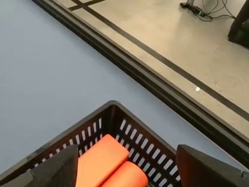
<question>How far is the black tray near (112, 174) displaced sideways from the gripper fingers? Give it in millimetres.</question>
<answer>Lining my fingers up with the black tray near (112, 174) takes a sideways move of 5 millimetres left.</answer>
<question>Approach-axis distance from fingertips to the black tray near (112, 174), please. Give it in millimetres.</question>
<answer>The remaining forward travel before the fingers are even with the black tray near (112, 174) is 62 millimetres.</answer>
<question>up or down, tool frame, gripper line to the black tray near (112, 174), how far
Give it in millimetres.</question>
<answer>From the hand camera's perspective, the black tray near (112, 174) is offset from the gripper centerline by 59 millimetres down.</answer>
